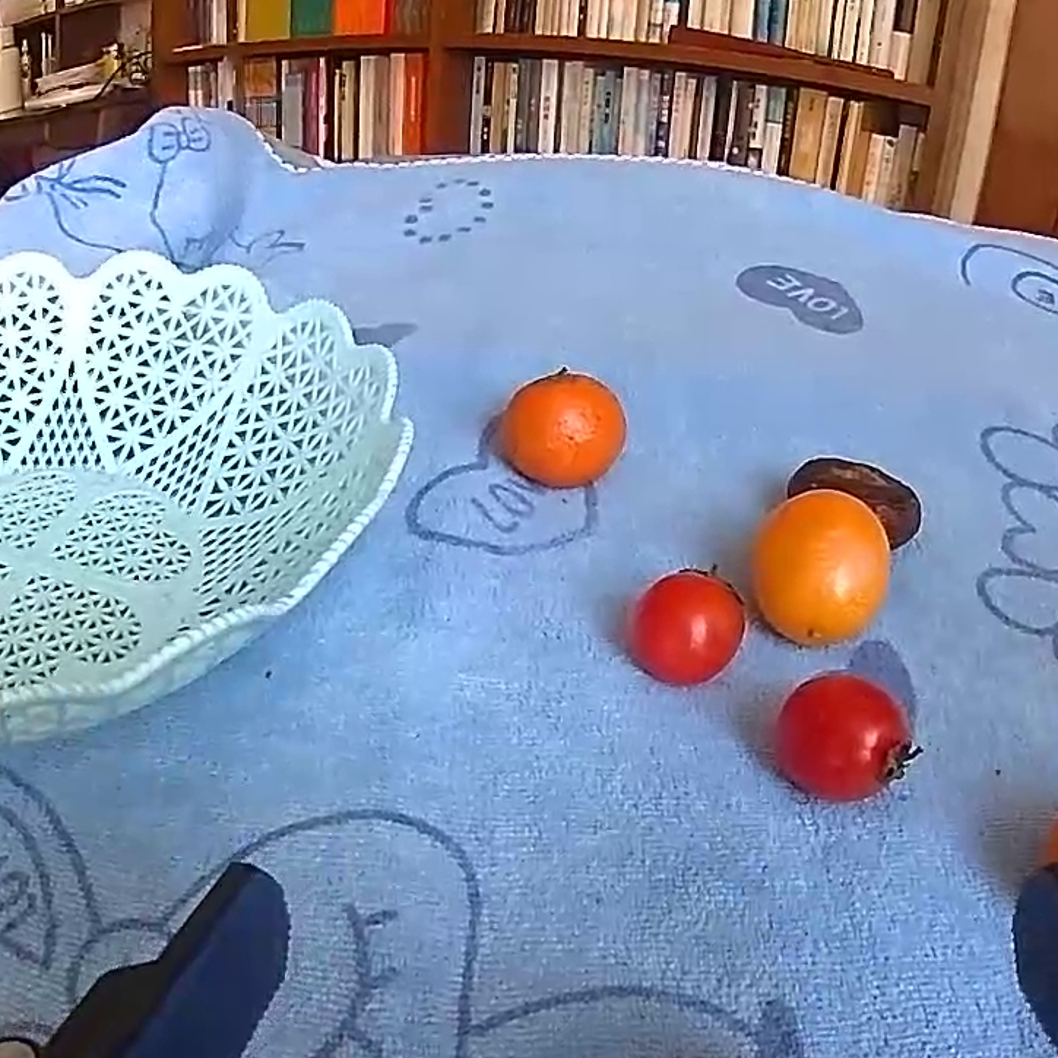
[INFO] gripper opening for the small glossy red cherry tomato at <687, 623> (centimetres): 2.9
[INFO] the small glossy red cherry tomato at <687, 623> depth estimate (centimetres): 21.4
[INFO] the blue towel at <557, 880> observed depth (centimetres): 17.5
